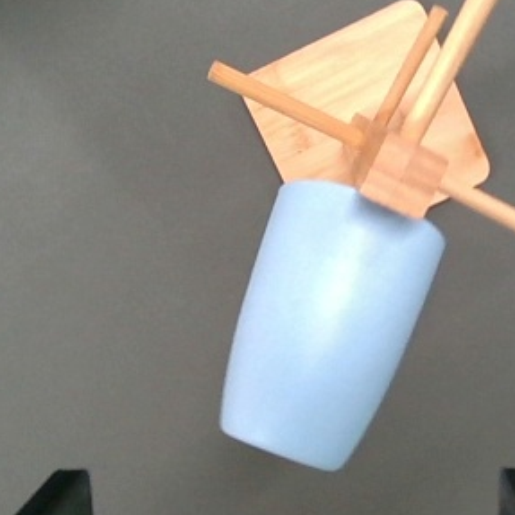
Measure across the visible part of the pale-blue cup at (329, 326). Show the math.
Real span ≈ 6.9 cm
Opposite edges: (246, 296), (403, 353)
Span in pixels = √((403 - 246)² + (353 - 296)²) = 167 px
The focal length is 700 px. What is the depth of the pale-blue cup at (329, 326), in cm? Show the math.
Distance from the camera = focal length · real span / span in pixels = 700 · 6.9 / 167 = 28.9 cm
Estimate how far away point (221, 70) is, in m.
0.329
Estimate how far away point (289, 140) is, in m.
0.583
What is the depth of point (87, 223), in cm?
60.2
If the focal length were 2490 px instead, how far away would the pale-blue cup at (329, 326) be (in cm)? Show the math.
Distance from the camera = focal length · real span / span in pixels = 2490 · 6.9 / 167 = 102.9 cm
